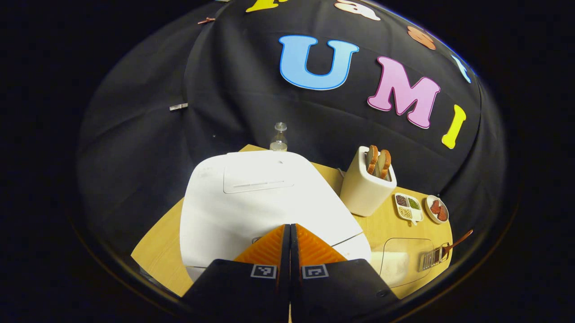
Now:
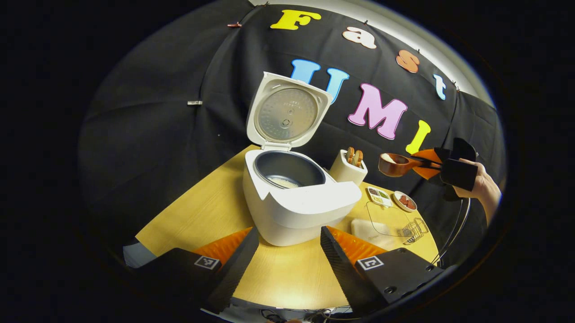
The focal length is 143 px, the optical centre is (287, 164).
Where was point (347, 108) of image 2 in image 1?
[365, 88]
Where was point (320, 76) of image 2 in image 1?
[320, 51]
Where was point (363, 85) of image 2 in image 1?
[380, 58]
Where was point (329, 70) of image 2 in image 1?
[330, 42]
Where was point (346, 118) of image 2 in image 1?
[365, 101]
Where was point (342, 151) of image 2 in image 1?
[362, 150]
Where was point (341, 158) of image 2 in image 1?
[359, 163]
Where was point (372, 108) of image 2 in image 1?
[398, 88]
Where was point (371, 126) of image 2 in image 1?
[399, 112]
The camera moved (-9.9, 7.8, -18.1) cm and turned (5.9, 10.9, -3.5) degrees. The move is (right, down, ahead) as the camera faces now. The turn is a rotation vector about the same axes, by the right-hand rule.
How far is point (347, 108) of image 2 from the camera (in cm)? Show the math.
Same point in image 1: (365, 88)
Lens distortion: too large to triangulate
Depth by eye ~ 69.9 cm
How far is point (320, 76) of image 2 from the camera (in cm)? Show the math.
Same point in image 1: (320, 51)
Lens distortion: too large to triangulate
Depth by eye ~ 64.0 cm
